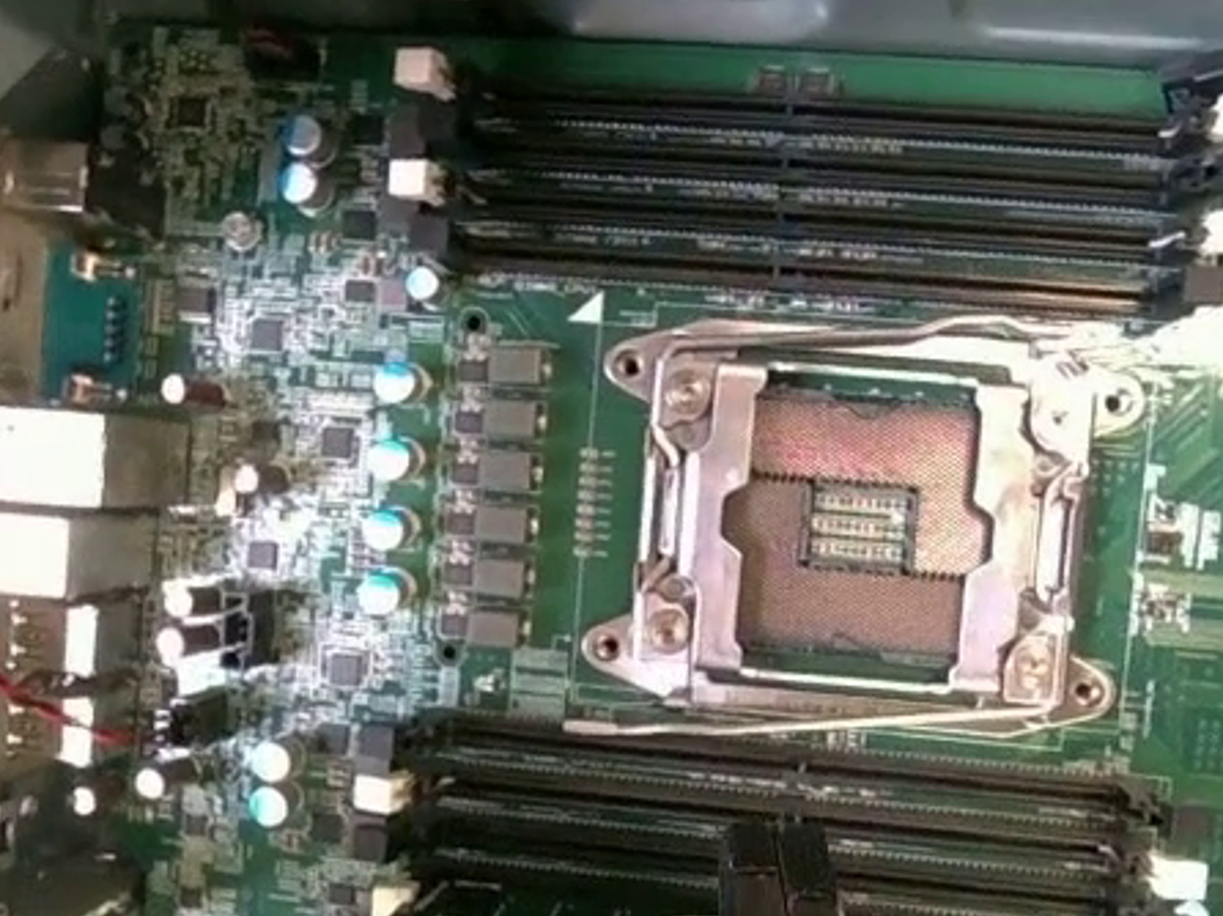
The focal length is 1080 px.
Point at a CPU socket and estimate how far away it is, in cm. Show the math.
Position in the image: (865, 497)
Opposite edges: (859, 715), (868, 332)
Apparent span = √((868 − 859)² + (715 − 332)²) = 383 px
Actual span ≈ 7.4 cm
Depth = focal length × actual span / apparent span = 1080 × 7.4 / 383 = 20.9 cm
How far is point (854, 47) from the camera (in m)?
0.204
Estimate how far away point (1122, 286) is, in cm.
19.9
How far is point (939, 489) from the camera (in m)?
0.206
